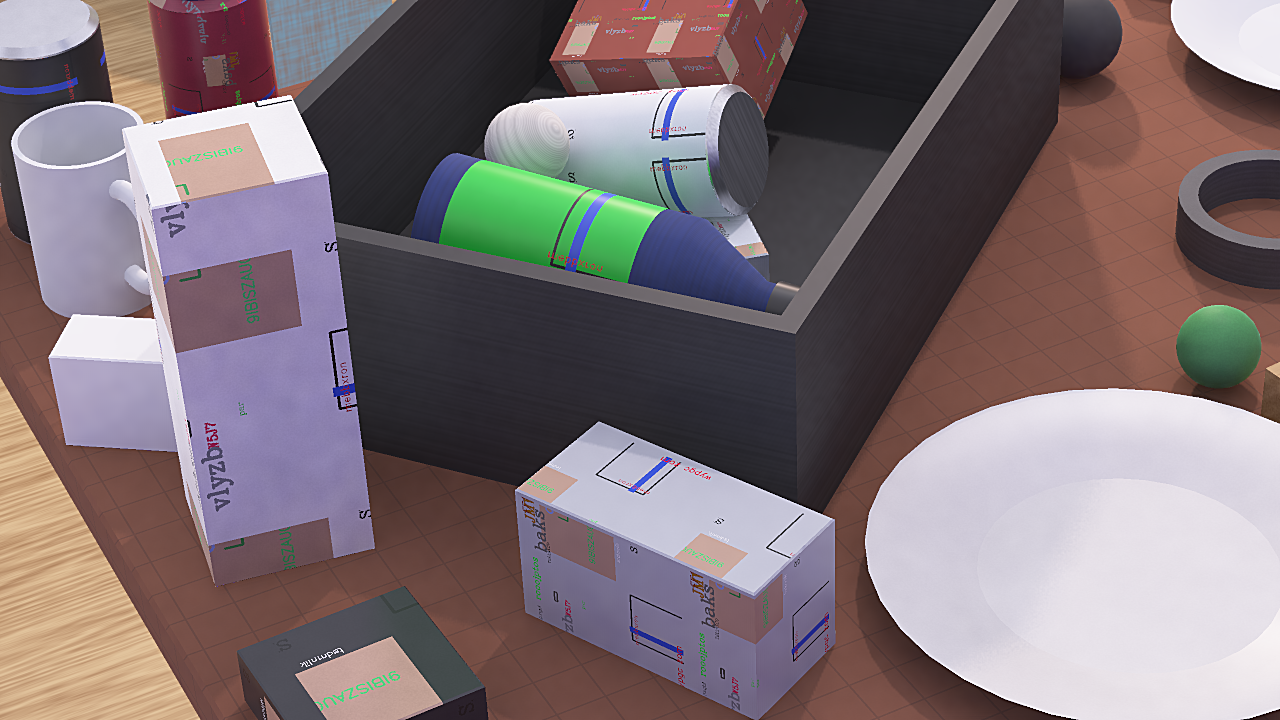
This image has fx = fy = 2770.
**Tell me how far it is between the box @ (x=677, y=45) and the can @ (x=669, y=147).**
around 0.08m

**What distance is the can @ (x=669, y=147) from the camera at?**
around 1.37m

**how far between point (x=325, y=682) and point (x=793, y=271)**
around 0.39m

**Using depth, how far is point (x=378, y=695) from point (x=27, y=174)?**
around 0.39m

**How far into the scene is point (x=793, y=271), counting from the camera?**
around 1.42m

